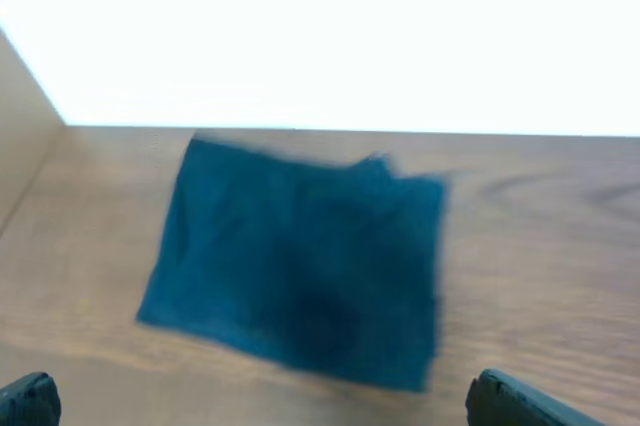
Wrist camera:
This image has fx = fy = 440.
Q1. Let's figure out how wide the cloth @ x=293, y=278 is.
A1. 27.9 cm wide.

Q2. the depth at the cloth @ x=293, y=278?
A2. 43.7 cm, roughly.

